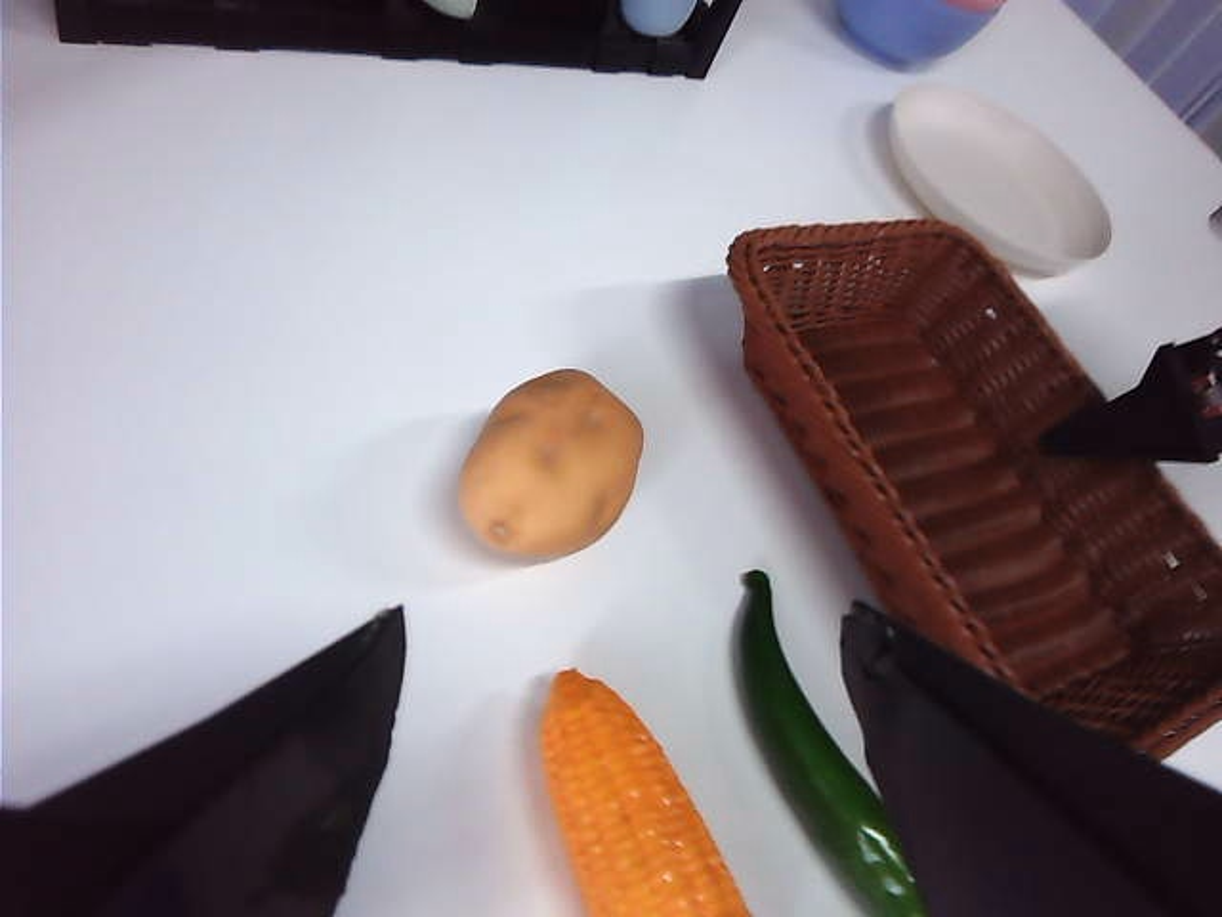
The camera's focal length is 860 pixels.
Estimate the distance that separates the potato at x=548, y=467 and the basket at x=898, y=383. About 25.7 centimetres.
Set the gripper width for the potato: how wide is it? About 6.4 centimetres.
What is the distance between the camera and the white plate? About 71.5 centimetres.
Could you tell me how far apart the white plate at x=997, y=172 and the corn at x=632, y=810 really are? About 63.9 centimetres.
